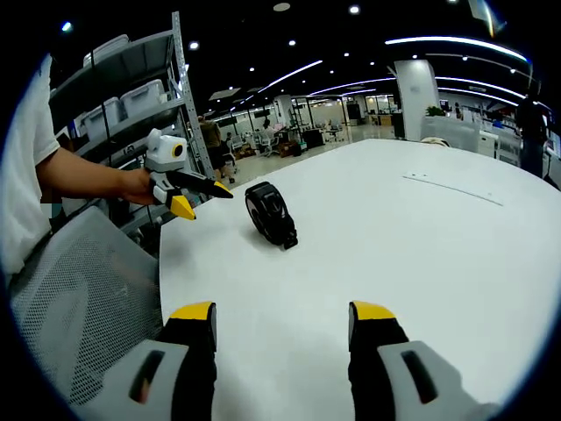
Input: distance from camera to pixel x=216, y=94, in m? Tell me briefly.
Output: Judging by eye, pixel x=216, y=94 is 4.257 m from the camera.
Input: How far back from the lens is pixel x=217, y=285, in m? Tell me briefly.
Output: Looking through the camera, pixel x=217, y=285 is about 0.235 m away.
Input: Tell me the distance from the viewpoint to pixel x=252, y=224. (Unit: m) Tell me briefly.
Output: Pixel x=252, y=224 has a depth from the camera of 0.366 m.
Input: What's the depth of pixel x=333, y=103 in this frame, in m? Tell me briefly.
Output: The image puts pixel x=333, y=103 at a depth of 5.033 m.
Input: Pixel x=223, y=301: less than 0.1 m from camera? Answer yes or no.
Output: no
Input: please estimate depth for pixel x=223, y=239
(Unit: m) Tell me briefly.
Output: Judging by eye, pixel x=223, y=239 is 0.343 m from the camera.
